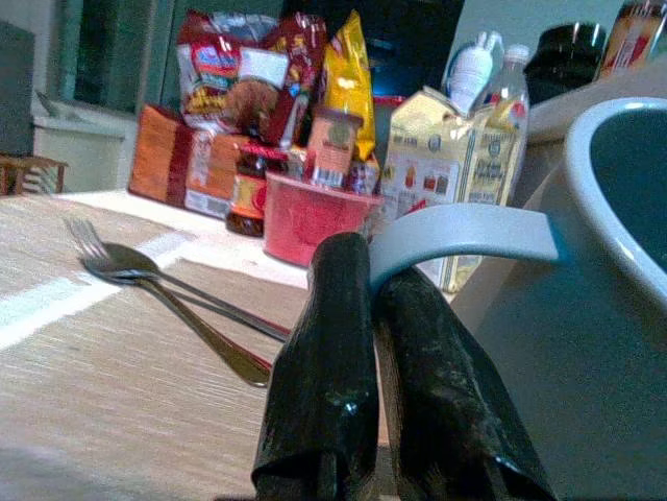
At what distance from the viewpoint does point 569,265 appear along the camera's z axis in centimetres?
8.2

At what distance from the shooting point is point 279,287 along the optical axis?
0.35 meters

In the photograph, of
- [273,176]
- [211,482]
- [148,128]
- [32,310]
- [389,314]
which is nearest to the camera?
[389,314]

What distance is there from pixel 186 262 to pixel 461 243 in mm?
308

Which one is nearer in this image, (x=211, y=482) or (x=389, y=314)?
(x=389, y=314)

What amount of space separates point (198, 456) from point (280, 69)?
46.8 centimetres

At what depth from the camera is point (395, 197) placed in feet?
1.66

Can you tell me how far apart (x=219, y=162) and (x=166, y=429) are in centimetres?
43.7

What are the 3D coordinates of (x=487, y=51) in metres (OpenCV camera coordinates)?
(0.244, -0.311, 0.678)

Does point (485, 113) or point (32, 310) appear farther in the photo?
point (485, 113)

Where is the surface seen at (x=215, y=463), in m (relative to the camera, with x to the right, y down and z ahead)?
(-0.042, 0.076, 0.147)

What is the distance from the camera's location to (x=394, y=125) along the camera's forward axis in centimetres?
51.9

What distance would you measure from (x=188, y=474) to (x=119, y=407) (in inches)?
1.71

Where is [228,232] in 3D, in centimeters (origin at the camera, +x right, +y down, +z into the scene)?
(-12.8, -1.5, 50.9)

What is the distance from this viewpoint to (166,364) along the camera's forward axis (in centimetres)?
19.8

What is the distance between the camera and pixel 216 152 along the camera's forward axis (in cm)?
54.5

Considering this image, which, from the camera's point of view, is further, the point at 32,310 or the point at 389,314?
the point at 32,310

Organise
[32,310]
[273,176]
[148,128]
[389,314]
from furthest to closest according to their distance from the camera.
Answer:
[148,128], [273,176], [32,310], [389,314]

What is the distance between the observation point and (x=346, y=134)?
1.424 feet

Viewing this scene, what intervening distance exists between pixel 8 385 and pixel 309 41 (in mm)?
490

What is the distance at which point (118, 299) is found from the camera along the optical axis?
9.93 inches

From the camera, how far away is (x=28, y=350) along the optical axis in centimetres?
18.3

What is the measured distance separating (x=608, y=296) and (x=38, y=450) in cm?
16.6
